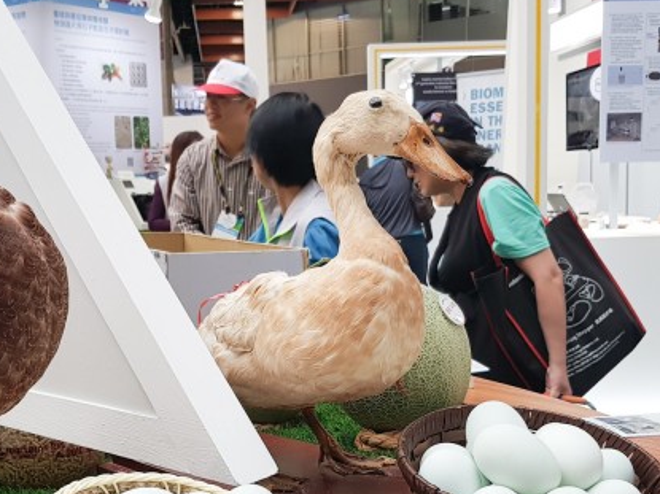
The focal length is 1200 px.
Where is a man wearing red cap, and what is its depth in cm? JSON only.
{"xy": [220, 162], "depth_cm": 383.2}
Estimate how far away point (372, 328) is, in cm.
180.2
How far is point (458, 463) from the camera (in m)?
1.661
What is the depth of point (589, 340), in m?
3.015
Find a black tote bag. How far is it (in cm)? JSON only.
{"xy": [584, 315], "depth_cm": 299.6}
